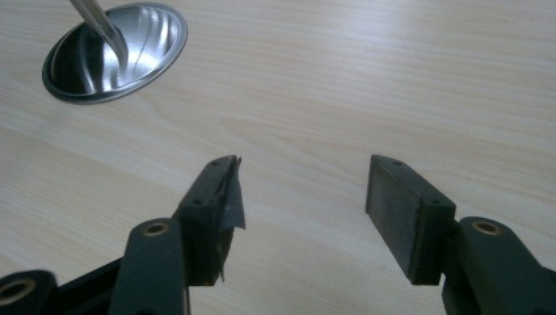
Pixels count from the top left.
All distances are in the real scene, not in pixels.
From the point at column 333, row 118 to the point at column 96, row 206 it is 18.6 centimeters.
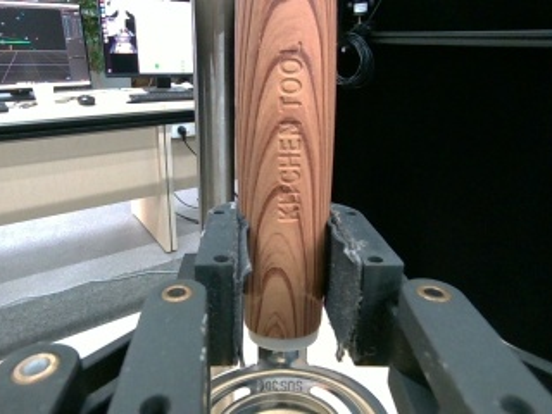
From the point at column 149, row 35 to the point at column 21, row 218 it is 106.1 centimeters.
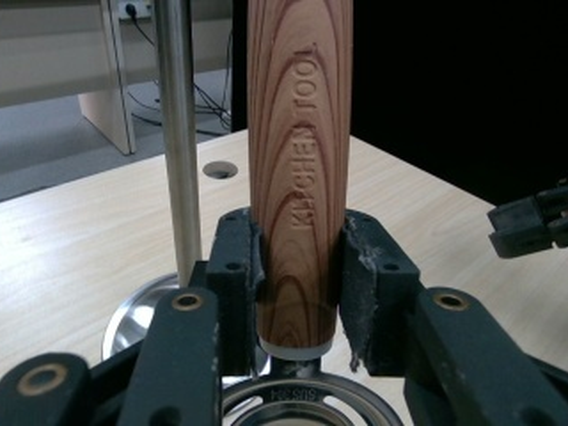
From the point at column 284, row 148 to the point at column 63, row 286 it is 34.0 centimeters.
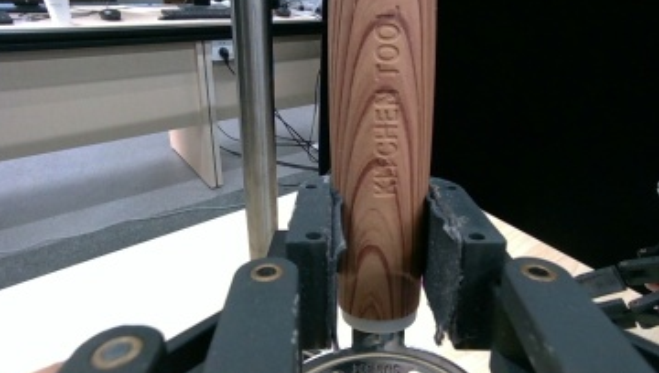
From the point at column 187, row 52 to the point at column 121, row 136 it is 41.5 centimeters.
